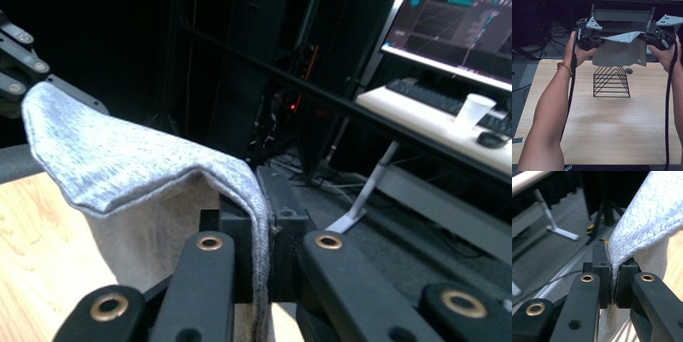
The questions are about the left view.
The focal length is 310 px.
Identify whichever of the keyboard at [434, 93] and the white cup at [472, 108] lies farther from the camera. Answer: That would be the keyboard.
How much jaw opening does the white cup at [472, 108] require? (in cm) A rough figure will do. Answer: 8 cm or so.
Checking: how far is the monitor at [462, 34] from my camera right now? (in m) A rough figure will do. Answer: The depth is 1.10 m.
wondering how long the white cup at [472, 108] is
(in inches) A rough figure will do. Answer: Roughly 5 in.
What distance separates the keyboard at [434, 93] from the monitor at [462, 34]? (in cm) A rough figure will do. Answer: roughly 21 cm
